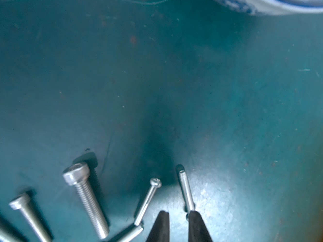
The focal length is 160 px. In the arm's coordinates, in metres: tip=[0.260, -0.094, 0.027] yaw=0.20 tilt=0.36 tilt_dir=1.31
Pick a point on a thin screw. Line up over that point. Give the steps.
Thin screw: at (186, 189)
Where the gripper would land: (175, 202)
Offset right in the picture ≈ 0.007 m
Offset up in the picture ≈ 0.009 m
Picture right, in the arm's axes = (cos(yaw), sin(yaw)) = (cos(0.20), sin(0.20)) = (0.980, 0.199)
Picture up, in the arm's axes = (-sin(yaw), cos(yaw)) = (-0.199, 0.980)
Move = offset right * picture right + offset up * picture up = 0.007 * (0.980, 0.199) + 0.009 * (-0.199, 0.980) = (0.005, 0.010) m
New position = tip + move = (0.260, -0.094) + (0.005, 0.010) = (0.265, -0.084) m
Distance to move = sqrt(0.005^2 + 0.010^2) = 0.011 m
Lined up already (within 0.02 m)? 0.011 < 0.02, so yes
